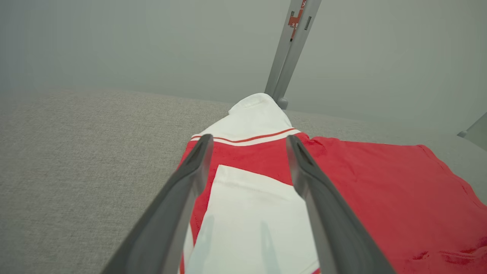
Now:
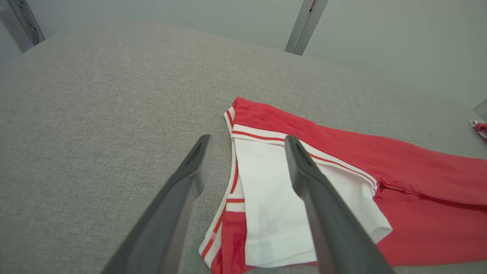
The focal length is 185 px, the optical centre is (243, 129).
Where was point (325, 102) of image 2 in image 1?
hidden
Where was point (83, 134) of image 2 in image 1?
out of view
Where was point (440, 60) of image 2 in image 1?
[429, 88]
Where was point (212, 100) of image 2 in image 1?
hidden
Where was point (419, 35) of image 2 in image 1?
[405, 66]
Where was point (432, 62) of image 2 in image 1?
[421, 91]
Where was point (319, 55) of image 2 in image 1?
[302, 94]
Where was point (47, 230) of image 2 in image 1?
out of view
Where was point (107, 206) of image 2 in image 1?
out of view
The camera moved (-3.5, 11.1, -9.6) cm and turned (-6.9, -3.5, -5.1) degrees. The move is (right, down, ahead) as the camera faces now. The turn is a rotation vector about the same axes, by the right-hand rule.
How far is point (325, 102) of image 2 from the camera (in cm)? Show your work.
Match in image 1: hidden, so can't triangulate
Depth ≈ 29.6 cm
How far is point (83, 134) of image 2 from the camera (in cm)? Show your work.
Match in image 1: out of view, so can't triangulate
Depth ≈ 18.1 cm
